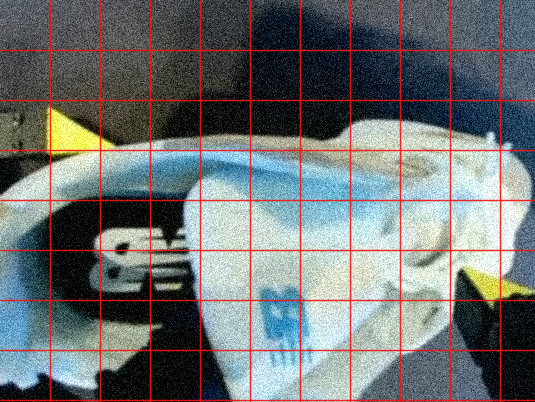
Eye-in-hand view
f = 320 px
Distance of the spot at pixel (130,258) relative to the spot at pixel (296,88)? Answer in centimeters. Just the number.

12.6

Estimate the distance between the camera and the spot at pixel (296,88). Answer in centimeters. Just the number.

17.7

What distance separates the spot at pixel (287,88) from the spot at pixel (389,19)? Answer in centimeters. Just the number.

8.9

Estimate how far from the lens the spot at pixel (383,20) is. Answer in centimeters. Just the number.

17.9

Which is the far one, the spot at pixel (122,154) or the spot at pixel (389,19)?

spot at pixel (389,19)

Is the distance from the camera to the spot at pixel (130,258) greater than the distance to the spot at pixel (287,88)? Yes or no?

no

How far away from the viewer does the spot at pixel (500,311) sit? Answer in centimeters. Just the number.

6.5

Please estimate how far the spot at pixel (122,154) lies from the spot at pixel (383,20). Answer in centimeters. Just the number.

17.9

